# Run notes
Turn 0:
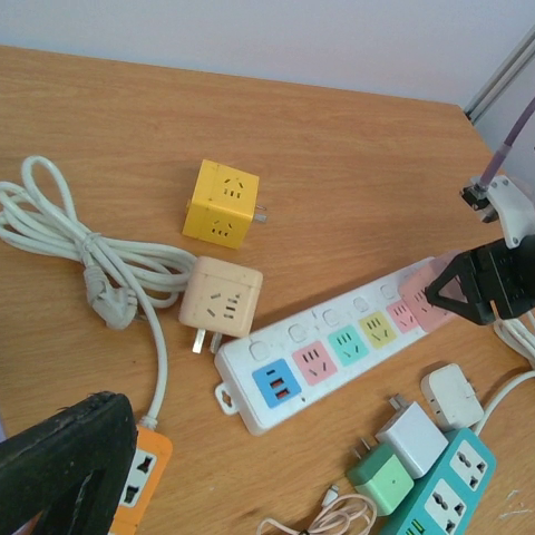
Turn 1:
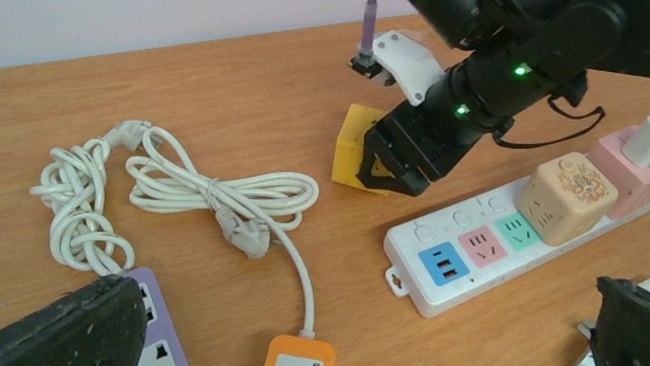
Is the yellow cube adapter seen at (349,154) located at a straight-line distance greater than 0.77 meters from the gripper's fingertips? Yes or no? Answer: No
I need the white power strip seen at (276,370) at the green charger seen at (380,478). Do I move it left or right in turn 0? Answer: right
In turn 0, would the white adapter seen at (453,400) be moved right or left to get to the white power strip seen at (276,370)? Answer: left
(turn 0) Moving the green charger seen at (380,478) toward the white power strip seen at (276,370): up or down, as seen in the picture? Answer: up
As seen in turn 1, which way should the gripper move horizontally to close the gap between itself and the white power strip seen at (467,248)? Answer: right
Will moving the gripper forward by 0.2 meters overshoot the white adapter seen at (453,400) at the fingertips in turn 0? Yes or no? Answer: No
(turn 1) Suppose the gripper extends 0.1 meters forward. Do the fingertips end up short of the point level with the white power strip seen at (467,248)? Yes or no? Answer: Yes
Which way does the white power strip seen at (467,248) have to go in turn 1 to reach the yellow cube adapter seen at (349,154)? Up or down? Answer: up
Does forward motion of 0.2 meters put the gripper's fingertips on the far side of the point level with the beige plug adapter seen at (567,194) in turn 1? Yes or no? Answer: No
